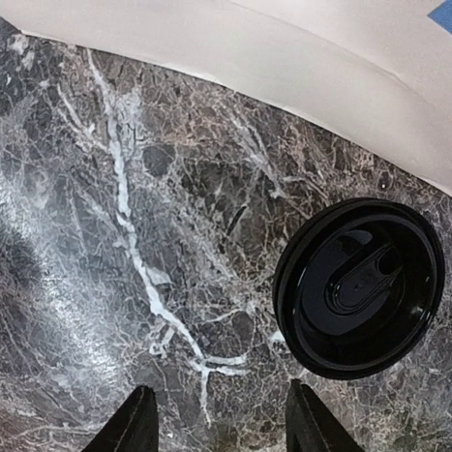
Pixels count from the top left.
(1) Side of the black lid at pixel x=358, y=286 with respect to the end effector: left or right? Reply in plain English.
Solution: Confirmed: right.
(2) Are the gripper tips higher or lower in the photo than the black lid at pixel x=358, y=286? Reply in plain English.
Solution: The gripper tips are lower in the photo.
